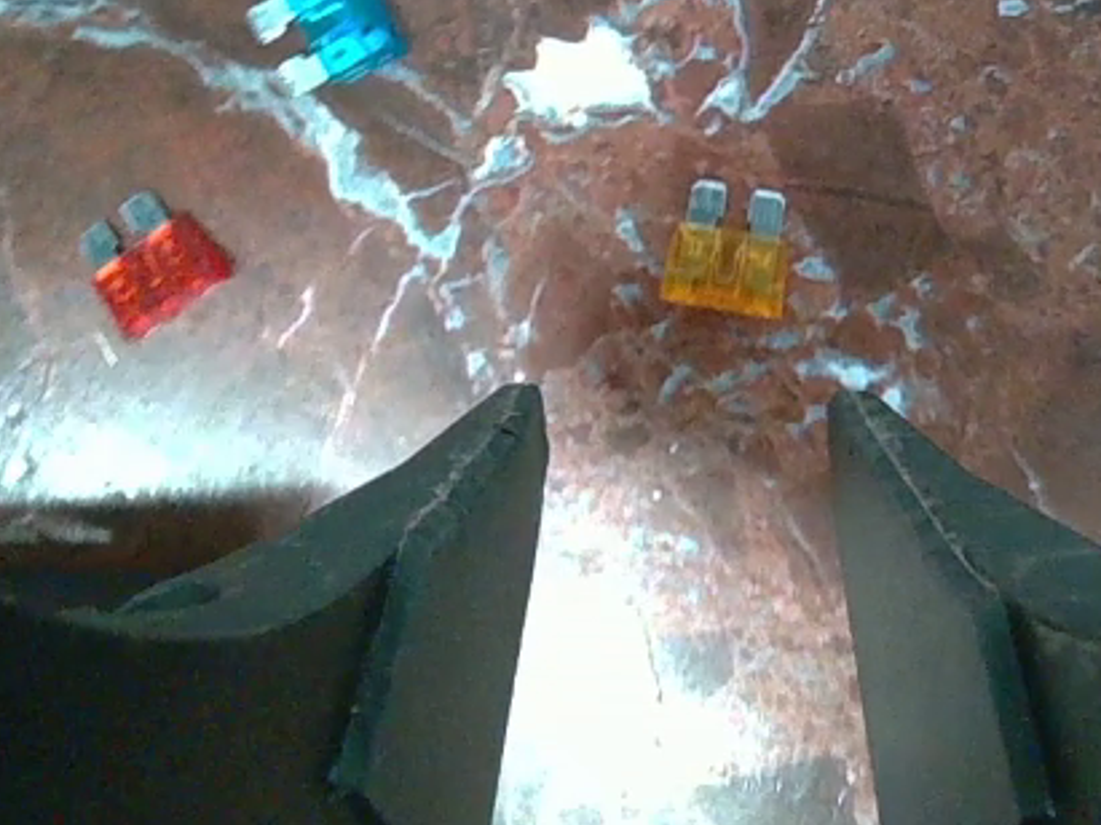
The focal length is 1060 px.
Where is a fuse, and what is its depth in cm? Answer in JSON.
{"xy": [154, 266], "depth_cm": 16.2}
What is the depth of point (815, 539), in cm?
17.1
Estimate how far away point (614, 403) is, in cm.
16.8
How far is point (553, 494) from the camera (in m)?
0.170
